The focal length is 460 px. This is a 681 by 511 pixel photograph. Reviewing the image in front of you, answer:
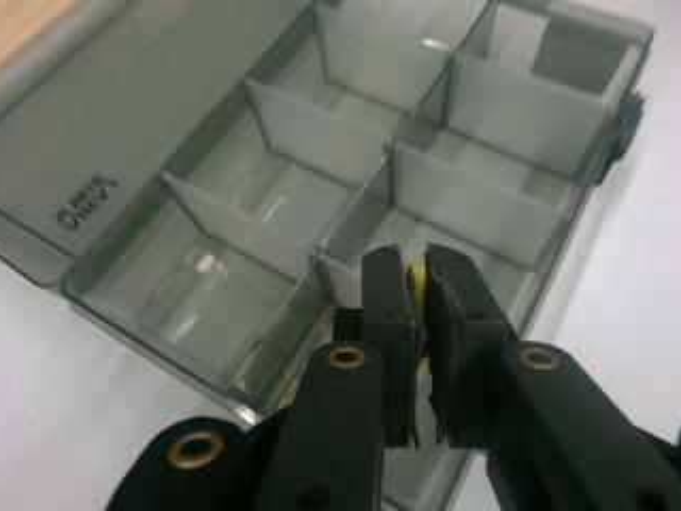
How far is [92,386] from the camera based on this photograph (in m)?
0.176

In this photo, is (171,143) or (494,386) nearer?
(494,386)

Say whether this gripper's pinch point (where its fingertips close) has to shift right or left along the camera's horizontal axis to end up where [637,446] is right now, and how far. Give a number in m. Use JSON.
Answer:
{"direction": "right", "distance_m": 0.017}

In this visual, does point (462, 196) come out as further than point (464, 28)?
No

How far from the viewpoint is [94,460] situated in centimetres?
16.5

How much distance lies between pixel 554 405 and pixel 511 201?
0.103 meters

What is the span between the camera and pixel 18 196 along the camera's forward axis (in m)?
0.212

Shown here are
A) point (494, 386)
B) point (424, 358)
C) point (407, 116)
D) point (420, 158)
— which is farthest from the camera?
point (407, 116)

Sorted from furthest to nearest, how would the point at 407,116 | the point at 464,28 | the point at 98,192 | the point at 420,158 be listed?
1. the point at 464,28
2. the point at 407,116
3. the point at 98,192
4. the point at 420,158

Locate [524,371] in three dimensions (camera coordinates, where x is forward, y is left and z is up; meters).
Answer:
(0.066, -0.027, -0.017)

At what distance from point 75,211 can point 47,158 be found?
0.051m

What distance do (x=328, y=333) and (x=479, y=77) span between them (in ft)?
0.375

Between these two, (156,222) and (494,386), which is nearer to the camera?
(494,386)

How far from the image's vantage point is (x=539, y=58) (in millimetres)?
207

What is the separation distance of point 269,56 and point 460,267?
0.133 metres

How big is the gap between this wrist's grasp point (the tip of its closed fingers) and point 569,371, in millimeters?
51

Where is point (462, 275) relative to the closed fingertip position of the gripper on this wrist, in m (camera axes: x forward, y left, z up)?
(-0.022, -0.007, 0.004)

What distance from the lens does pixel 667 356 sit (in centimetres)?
16.1

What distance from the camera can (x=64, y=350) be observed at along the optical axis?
0.183m

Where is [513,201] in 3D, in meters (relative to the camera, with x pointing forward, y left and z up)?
(0.149, -0.057, 0.018)

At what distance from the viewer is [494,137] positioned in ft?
0.645

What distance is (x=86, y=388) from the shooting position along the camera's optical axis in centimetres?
17.6

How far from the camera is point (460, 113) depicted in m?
0.197

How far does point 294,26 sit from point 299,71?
0.019 meters

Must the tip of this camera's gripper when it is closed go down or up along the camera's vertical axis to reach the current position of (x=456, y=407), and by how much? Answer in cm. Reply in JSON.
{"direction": "down", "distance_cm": 1.9}

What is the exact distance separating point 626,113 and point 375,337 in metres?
0.149

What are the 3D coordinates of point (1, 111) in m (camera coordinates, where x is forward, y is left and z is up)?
(0.235, 0.164, 0.070)
